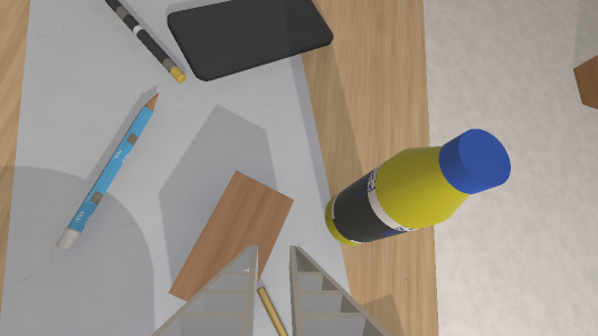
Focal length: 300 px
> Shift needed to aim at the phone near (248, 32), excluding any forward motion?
The end effector points straight at the phone near (248, 32) after shifting 2.6 cm left and 8.5 cm up.
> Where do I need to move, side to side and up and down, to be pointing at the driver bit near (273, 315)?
To line the gripper up with the driver bit near (273, 315), it should move 0.3 cm left and 11.6 cm down.
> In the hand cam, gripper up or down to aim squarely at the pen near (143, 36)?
Seen from the hand camera, aiming at the pen near (143, 36) calls for a shift up.
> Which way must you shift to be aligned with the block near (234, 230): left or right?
Measured against the claw, the block near (234, 230) lies left.
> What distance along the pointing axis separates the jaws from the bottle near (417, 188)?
The along-axis distance from the fingertips to the bottle near (417, 188) works out to 6.3 cm.
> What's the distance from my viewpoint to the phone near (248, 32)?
The phone near (248, 32) appears at a camera distance of 30.1 cm.
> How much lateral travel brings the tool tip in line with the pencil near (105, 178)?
The TCP must translate sideways to align with the pencil near (105, 178), by 12.6 cm left.
